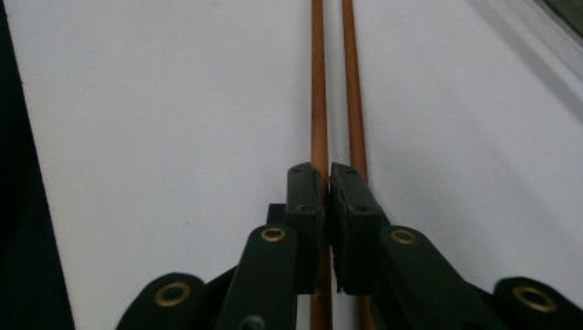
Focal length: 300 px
Q1. What's the camera depth reading for the surface at <435, 305>, in millimetres? Roughly is fine. Answer in a sentence.
A1. The camera is 47 mm from the surface at <435, 305>.

Q2. Depth estimate for the chopsticks at <319, 90>, please. [millimetres] Roughly is fine. Answer in a sentence.
A2. It's roughly 139 mm from the lens.

Q3. When you look at this photo, can you tell me which of the two, the surface at <26, 96> or the surface at <106, 299>, is positioned farther away from the camera that took it? Tell me briefly.
A3. the surface at <26, 96>

